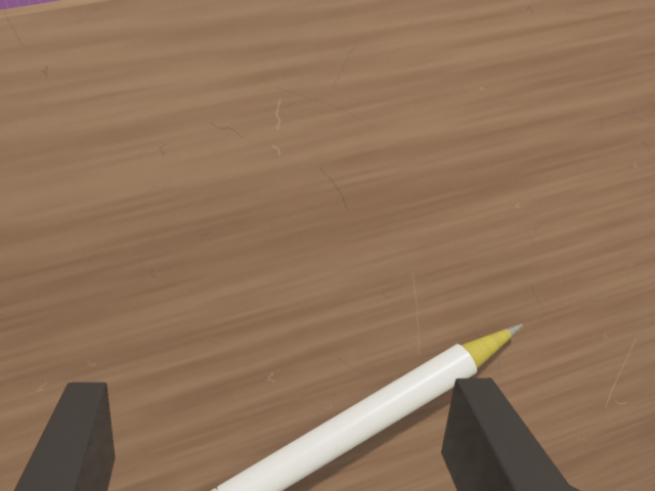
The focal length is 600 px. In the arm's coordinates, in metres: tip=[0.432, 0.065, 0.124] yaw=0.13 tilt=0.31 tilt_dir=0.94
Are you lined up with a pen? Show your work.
Pen: at (367, 416)
Where the gripper would land: (234, 342)
Gap right in the image ≈ 0.036 m
Gap up in the image ≈ -0.022 m
Image right, in the arm's axes = (cos(yaw), sin(yaw)) = (cos(0.13), sin(0.13)) = (0.992, 0.130)
Image up, in the arm's axes = (-sin(yaw), cos(yaw)) = (-0.130, 0.992)
Move = gap right × image right + gap up × image up = 0.036 × (0.992, 0.130) + (-0.022) × (-0.130, 0.992) = (0.039, -0.017) m
Goal = tip + move = (0.432, 0.065) + (0.039, -0.017) = (0.471, 0.048) m
Distance to move = √(0.039² + (-0.017)²) = 0.043 m
Lined up (within 0.02 m)? 0.043 ≥ 0.02, so no
